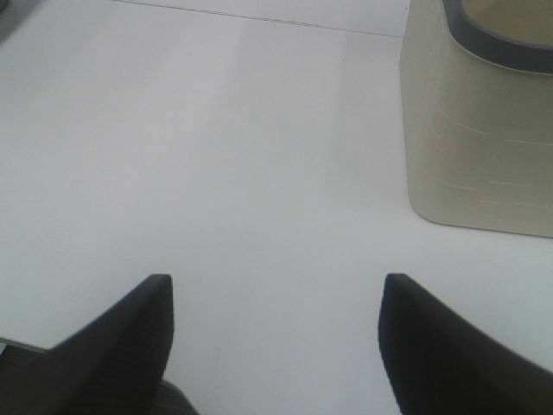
### Out of the spot at 486,192 and the beige bin near 479,130, which is closer in? Reply in plain English.
Of the beige bin near 479,130 and the spot at 486,192, the one nearer the lens is the beige bin near 479,130.

### Okay, the spot at 415,165 versus the spot at 132,61: which one's closer to the camera? Reply in plain English.
Of the spot at 415,165 and the spot at 132,61, the one in front from the camera's view is the spot at 415,165.

### distance from camera to the spot at 412,239? Reply in plain English.
The spot at 412,239 is at a depth of 42 centimetres.

### depth of the spot at 70,252
Reply in plain English.
Measured from the camera, the spot at 70,252 is 41 centimetres away.

### What's the distance from my viewpoint to the spot at 552,90? Reply in plain English.
The spot at 552,90 appears at a camera distance of 29 centimetres.

### In this picture, how far from the camera is the spot at 334,137? Reply in plain English.
The spot at 334,137 lies at roughly 51 centimetres from the camera.

### Can you estimate how far the beige bin near 479,130 is from the spot at 132,61? Reply in plain English.
Straight-line distance, the spot at 132,61 to the beige bin near 479,130: 47 centimetres.

